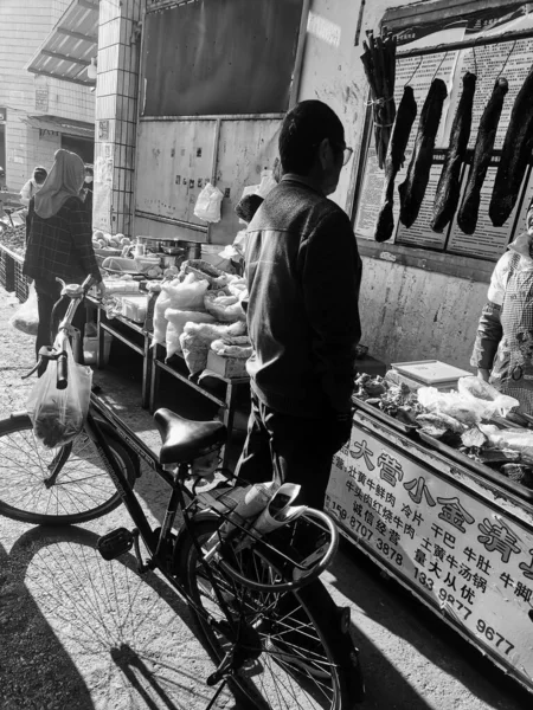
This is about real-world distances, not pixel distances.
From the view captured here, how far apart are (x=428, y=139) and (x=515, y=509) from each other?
2694mm

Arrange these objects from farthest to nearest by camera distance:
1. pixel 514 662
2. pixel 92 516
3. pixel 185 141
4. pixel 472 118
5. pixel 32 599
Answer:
1. pixel 185 141
2. pixel 472 118
3. pixel 92 516
4. pixel 32 599
5. pixel 514 662

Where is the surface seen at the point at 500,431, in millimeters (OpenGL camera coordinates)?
(1124, -367, -2342)

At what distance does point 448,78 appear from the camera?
388cm

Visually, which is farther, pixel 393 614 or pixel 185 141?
pixel 185 141

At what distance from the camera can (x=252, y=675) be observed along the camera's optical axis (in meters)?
2.20

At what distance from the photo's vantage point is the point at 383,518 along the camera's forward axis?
2.66 metres

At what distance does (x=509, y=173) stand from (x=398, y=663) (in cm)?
293

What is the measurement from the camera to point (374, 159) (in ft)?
14.8

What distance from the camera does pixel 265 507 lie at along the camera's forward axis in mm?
1623

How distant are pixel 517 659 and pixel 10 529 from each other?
2.78 metres

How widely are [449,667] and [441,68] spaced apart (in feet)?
13.7

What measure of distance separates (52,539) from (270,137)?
4.97 m

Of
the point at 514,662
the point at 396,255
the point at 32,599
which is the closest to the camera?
the point at 514,662

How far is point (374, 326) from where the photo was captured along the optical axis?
15.9 feet

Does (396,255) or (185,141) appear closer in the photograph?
(396,255)

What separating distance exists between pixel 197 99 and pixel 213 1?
3.95 feet

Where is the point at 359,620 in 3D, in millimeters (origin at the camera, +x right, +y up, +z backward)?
(494, -1413, -2590)

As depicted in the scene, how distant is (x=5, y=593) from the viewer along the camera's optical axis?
2.51 m

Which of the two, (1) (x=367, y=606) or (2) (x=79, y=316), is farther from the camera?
(2) (x=79, y=316)

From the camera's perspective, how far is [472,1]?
3654mm

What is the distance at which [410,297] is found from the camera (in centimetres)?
441

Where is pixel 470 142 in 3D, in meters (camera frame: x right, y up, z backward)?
(1.58, 1.65, -3.77)
